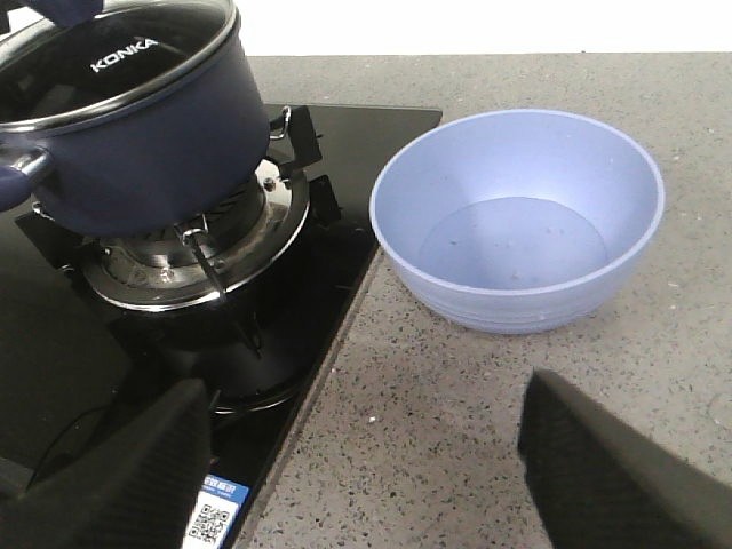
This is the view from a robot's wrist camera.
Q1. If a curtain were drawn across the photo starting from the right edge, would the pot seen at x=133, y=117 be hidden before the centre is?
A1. No

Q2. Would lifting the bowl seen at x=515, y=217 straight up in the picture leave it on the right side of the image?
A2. Yes

